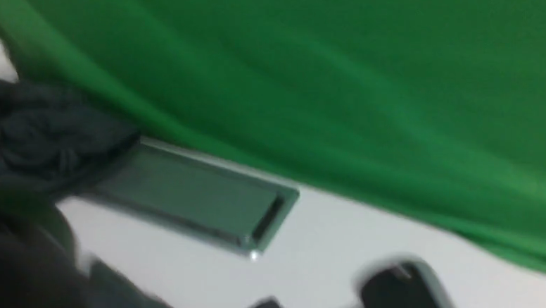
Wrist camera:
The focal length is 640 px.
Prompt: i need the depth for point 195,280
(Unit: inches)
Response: 23.6

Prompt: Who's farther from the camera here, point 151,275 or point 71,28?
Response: point 71,28

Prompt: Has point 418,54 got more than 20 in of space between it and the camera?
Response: Yes

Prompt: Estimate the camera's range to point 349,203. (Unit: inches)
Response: 26.9

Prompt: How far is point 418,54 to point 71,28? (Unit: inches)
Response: 16.7

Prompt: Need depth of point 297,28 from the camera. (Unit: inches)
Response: 25.3

